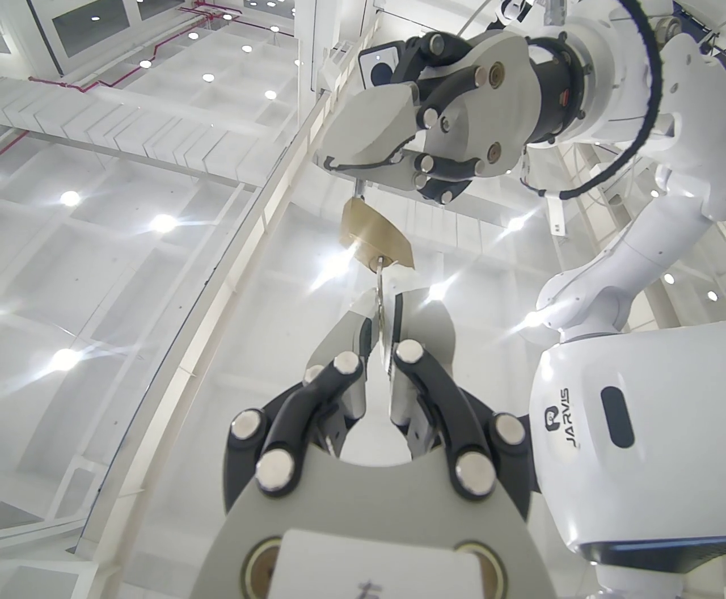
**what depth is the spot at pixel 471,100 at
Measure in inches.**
It's roughly 5.5 in from the lens.

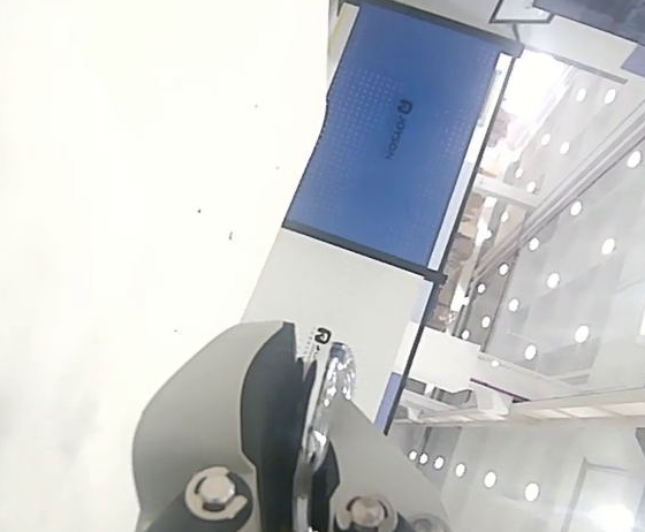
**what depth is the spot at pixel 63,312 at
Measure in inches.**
It's roughly 9.9 in from the lens.

